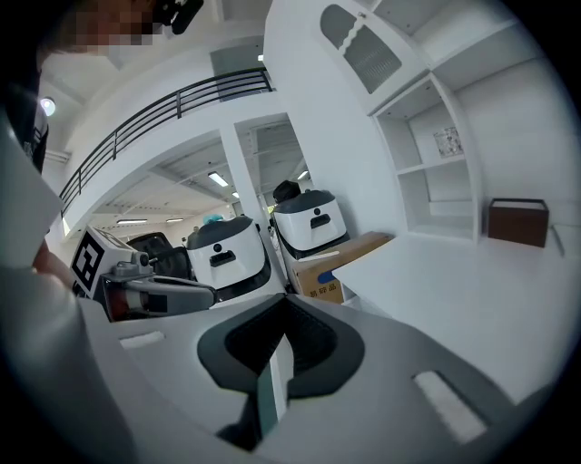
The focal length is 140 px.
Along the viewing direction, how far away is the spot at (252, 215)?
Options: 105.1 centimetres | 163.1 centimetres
163.1 centimetres

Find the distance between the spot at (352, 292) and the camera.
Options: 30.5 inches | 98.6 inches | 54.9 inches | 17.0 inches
17.0 inches

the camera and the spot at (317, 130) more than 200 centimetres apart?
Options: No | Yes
No

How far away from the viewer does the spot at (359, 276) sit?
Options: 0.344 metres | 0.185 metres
0.344 metres

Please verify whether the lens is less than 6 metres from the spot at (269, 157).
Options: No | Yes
Yes

